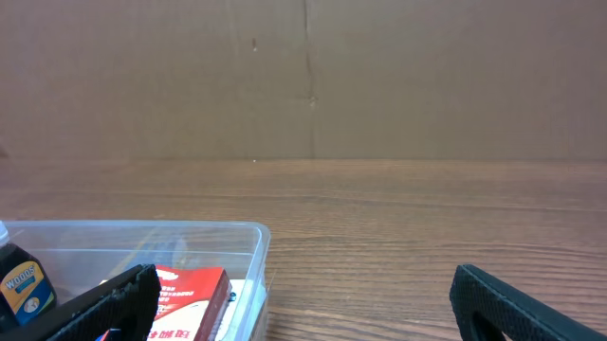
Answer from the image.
In its own frame, the gripper should go toward the red box at x=188, y=294 by 8.9 centimeters left and 11.9 centimeters down.
Ignoring sideways offset, the red box at x=188, y=294 is ahead of the fingertips along the approach axis by 10.6 centimeters.
